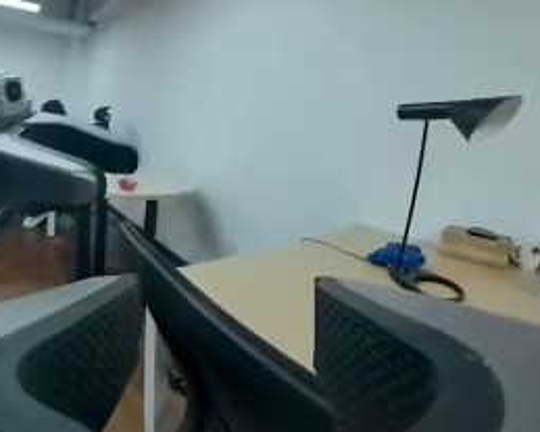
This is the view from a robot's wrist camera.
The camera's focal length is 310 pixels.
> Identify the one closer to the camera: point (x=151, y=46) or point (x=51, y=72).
point (x=151, y=46)
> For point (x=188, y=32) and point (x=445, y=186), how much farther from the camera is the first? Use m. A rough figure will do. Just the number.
0.9
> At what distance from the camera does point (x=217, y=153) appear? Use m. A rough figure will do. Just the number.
2.1
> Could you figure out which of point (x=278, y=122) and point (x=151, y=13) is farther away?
point (x=151, y=13)
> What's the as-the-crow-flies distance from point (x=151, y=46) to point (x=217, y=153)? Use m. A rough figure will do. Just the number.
1.5
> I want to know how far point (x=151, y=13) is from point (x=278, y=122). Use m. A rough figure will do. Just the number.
2.0
